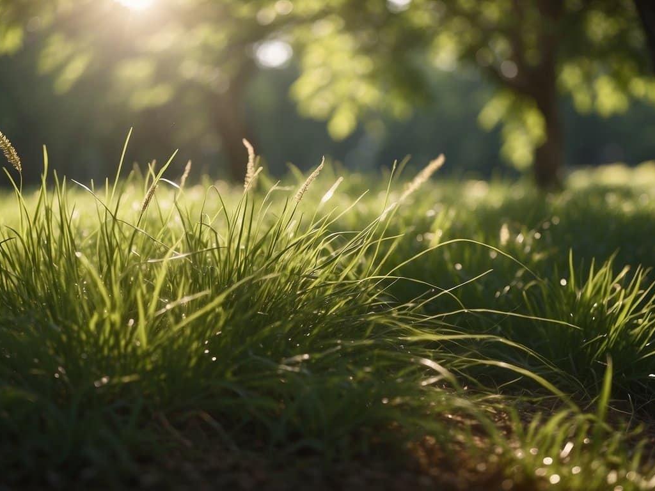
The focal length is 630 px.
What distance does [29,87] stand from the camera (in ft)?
95.3

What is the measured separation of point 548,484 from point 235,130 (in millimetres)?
12568

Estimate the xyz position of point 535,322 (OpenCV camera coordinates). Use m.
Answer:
(1.00, 0.37, 3.06)

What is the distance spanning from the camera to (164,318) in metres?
2.29

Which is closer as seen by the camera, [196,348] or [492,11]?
[196,348]

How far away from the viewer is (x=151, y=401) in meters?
1.91

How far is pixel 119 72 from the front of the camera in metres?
10.7

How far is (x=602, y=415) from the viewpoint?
1.93 meters

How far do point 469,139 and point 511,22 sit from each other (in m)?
40.5

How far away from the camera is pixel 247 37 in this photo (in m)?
9.02

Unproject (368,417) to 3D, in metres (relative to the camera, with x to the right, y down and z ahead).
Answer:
(0.13, 0.54, 1.98)

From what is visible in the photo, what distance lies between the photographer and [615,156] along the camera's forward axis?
159 ft

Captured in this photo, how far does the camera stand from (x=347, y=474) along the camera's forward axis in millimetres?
1789

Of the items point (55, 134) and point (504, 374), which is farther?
point (55, 134)

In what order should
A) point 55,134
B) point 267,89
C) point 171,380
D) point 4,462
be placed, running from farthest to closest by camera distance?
1. point 267,89
2. point 55,134
3. point 171,380
4. point 4,462

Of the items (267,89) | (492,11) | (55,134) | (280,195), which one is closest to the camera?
(280,195)

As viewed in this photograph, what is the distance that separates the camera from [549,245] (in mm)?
4363

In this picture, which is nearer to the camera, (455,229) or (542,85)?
(455,229)

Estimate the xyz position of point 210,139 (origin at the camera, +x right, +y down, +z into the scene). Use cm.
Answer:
(-617, -559, 3294)

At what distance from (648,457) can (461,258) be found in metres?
1.71

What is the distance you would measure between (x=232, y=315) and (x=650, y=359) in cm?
193

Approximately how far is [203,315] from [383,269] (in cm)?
149

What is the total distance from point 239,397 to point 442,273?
5.84ft
